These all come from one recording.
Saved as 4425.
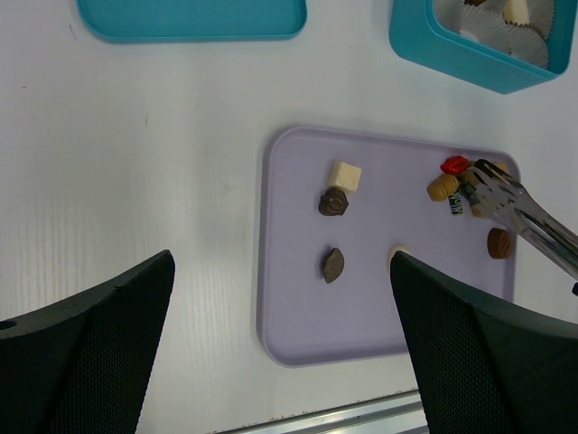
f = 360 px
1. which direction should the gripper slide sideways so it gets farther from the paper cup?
Left
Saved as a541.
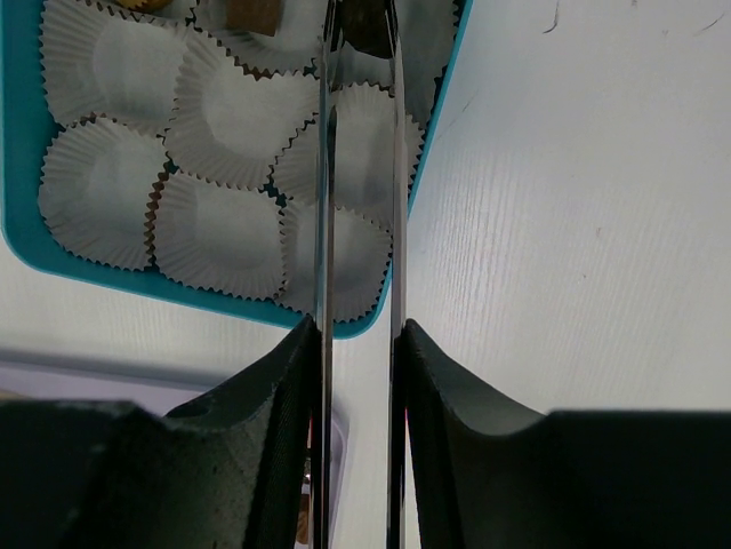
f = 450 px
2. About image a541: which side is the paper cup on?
Left
